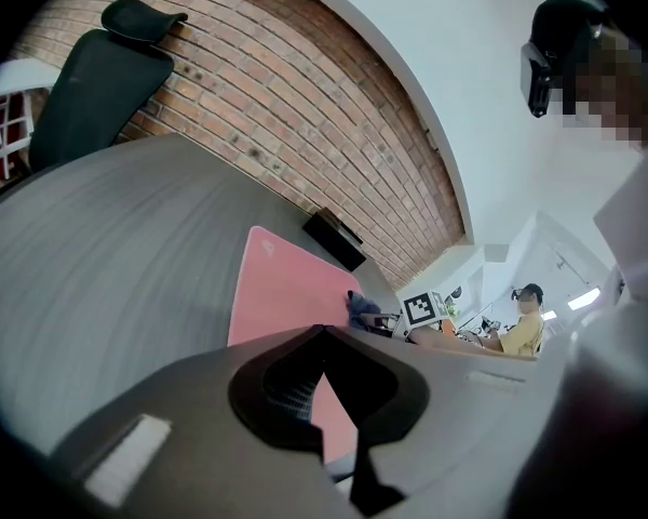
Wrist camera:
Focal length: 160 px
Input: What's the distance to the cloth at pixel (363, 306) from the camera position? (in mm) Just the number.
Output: 411
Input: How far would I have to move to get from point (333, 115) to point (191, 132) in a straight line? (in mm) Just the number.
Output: 521
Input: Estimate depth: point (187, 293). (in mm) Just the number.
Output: 169
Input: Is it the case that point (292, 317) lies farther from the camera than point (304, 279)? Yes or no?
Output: No.
